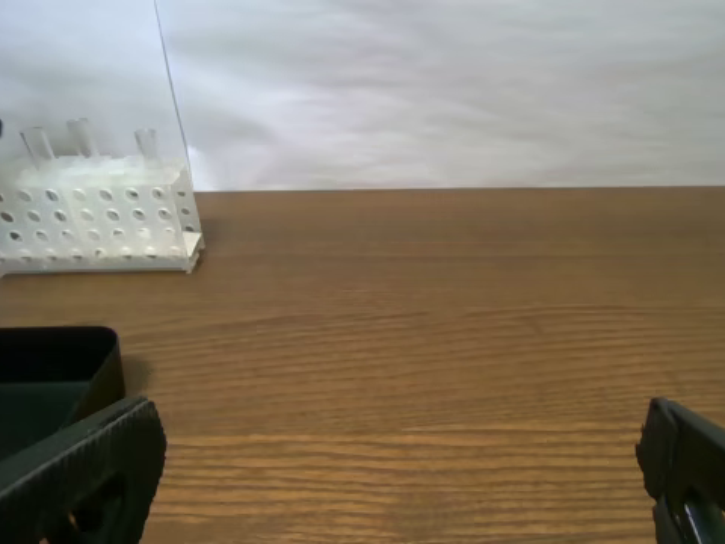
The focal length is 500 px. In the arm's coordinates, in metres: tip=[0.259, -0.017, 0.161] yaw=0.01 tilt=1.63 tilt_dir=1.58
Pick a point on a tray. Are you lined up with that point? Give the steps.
Tray: at (9, 384)
Going straight down, the gripper lands: below the picture
Offset right in the picture ≈ -0.271 m
Offset up in the picture ≈ 0.157 m
Picture right, in the arm's axes = (cos(yaw), sin(yaw)) = (cos(0.01), sin(0.01)) = (1.000, 0.010)
Picture up, in the arm's axes = (-sin(yaw), cos(yaw)) = (-0.010, 1.000)
Move = offset right × picture right + offset up × picture up = -0.271 × (1.000, 0.010) + 0.157 × (-0.010, 1.000) = (-0.273, 0.154) m
Target = tip + move = (0.259, -0.017) + (-0.273, 0.154) = (-0.014, 0.137) m
Length of the move = √((-0.273)² + 0.154²) = 0.313 m
Lined up (within 0.02 m)? 0.313 ≥ 0.02, so no
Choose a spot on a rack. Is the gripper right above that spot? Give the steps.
Rack: at (77, 219)
Going straight down, the gripper lands: below the picture
Offset right in the picture ≈ -0.298 m
Offset up in the picture ≈ 0.300 m
Picture right, in the arm's axes = (cos(yaw), sin(yaw)) = (cos(0.01), sin(0.01)) = (1.000, 0.010)
Picture up, in the arm's axes = (-sin(yaw), cos(yaw)) = (-0.010, 1.000)
Move = offset right × picture right + offset up × picture up = -0.298 × (1.000, 0.010) + 0.300 × (-0.010, 1.000) = (-0.301, 0.297) m
Target = tip + move = (0.259, -0.017) + (-0.301, 0.297) = (-0.042, 0.280) m
Length of the move = √((-0.301)² + 0.297²) = 0.423 m
Lined up (within 0.02 m)? 0.423 ≥ 0.02, so no
